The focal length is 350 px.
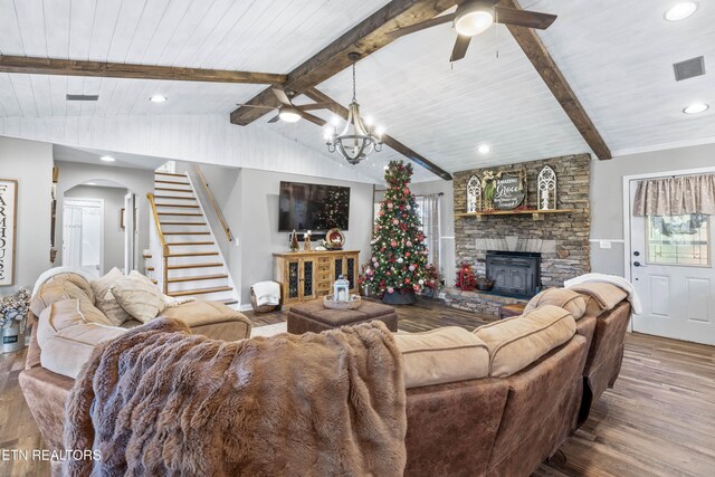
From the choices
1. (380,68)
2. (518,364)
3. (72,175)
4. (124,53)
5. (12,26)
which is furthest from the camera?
(72,175)

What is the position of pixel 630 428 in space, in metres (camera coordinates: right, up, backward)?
(1.86, -1.30, -2.36)

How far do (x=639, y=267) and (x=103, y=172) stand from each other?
852cm

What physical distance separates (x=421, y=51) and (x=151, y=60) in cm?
254

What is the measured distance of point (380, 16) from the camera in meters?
2.96

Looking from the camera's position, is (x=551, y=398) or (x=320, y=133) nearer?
(x=551, y=398)

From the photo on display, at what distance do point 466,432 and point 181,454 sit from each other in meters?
0.85

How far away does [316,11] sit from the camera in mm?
2764

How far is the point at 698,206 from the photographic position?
407 cm

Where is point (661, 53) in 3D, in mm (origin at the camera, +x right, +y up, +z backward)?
(2701, 1645, -3064)

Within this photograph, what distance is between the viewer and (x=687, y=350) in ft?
12.8

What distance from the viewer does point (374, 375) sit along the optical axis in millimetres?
957

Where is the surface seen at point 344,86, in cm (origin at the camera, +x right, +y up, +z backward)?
(-16, 193, -438)

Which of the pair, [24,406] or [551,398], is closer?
[551,398]

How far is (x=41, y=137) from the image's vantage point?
395 centimetres

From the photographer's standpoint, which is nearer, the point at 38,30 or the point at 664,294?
the point at 38,30

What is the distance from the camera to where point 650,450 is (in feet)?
6.95

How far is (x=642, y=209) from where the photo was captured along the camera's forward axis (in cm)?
448

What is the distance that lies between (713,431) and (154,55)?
198 inches

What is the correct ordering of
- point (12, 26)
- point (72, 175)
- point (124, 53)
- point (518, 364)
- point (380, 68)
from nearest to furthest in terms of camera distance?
1. point (518, 364)
2. point (12, 26)
3. point (124, 53)
4. point (380, 68)
5. point (72, 175)

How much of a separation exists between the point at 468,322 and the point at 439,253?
1.97 metres

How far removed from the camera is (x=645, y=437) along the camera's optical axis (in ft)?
7.40

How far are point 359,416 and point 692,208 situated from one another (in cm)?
518
